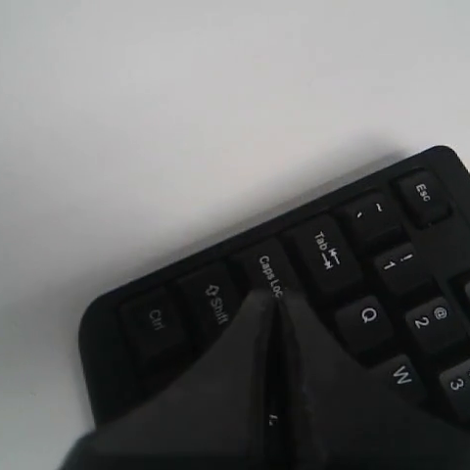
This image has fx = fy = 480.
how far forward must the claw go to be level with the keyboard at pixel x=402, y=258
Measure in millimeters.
36
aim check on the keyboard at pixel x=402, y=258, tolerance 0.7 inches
nope
